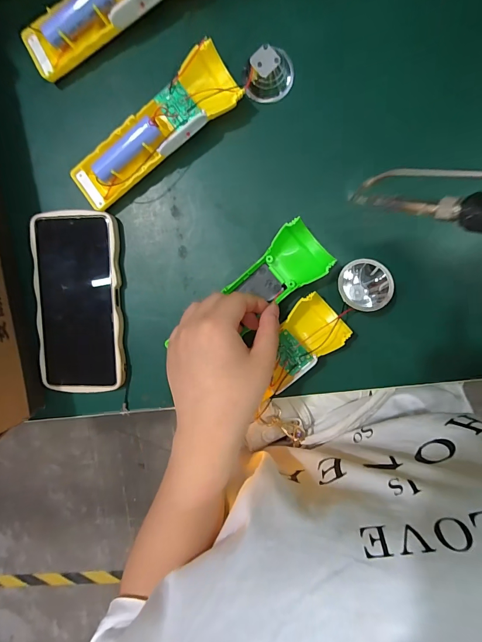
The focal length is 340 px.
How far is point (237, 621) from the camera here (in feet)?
0.511

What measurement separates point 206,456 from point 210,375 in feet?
0.185

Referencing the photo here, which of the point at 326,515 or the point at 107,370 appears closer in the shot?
the point at 326,515

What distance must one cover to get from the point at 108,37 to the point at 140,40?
0.094 ft

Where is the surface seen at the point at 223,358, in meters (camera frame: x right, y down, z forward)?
(-0.012, 0.026, 0.233)

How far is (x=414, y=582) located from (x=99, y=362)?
11.27 inches

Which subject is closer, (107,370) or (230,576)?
(230,576)

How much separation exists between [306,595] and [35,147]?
0.402m

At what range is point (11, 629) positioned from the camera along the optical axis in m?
1.265

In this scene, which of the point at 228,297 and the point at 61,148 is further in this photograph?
the point at 61,148

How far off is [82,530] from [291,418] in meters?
1.309

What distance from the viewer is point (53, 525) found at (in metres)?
1.237

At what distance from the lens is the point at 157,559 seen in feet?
0.900

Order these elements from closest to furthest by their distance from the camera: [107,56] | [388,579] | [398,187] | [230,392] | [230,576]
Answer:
[388,579]
[230,576]
[398,187]
[230,392]
[107,56]

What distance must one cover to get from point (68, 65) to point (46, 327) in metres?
0.237

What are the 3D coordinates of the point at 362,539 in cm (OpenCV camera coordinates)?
(5.9, 10.6, 16.6)

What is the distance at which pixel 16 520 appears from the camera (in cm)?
119.7

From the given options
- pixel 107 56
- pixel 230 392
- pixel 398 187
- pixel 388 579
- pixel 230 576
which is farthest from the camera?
pixel 107 56

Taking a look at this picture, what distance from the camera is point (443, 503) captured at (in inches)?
6.85

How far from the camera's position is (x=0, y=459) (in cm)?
120.9

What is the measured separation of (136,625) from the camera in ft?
0.685

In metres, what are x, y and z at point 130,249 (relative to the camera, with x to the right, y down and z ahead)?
(-0.106, -0.068, 0.328)

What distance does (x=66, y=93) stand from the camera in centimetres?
31.9
